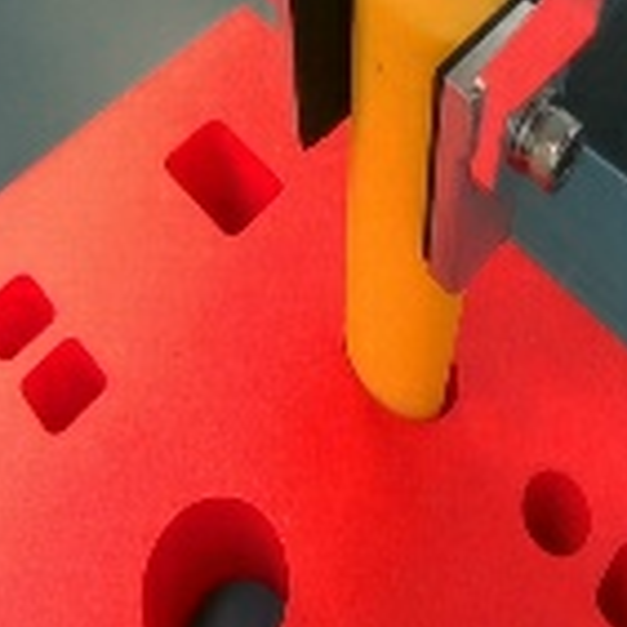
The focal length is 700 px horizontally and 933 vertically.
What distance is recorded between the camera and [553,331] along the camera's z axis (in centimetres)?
20.1

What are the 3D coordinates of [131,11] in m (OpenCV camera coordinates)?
(-0.088, -0.110, 0.341)

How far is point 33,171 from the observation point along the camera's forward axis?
0.230 m

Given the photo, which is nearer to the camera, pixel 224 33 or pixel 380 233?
pixel 380 233

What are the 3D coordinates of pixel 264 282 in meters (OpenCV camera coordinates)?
(-0.014, -0.007, 0.210)

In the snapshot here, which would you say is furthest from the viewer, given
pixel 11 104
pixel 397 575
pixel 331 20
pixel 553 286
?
pixel 11 104

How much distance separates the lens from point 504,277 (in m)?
0.209

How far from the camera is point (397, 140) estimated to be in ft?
0.445

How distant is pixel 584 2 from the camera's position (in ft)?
0.310

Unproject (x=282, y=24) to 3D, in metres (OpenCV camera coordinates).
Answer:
(-0.006, -0.043, 0.136)

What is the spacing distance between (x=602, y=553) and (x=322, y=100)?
0.110m

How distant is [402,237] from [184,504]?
3.07 inches

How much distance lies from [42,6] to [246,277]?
20.2cm

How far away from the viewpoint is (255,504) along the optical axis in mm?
180

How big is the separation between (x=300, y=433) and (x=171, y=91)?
0.363 ft

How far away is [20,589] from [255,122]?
0.426 ft

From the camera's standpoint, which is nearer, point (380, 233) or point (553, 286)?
point (380, 233)

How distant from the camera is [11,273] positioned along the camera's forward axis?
213 mm

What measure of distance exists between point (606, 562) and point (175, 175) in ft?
0.526

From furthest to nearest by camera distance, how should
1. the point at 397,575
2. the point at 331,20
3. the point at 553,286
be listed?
the point at 553,286 > the point at 397,575 > the point at 331,20

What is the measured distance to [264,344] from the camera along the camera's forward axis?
7.90 inches

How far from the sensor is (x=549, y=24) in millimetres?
100

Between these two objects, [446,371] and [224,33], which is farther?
[224,33]
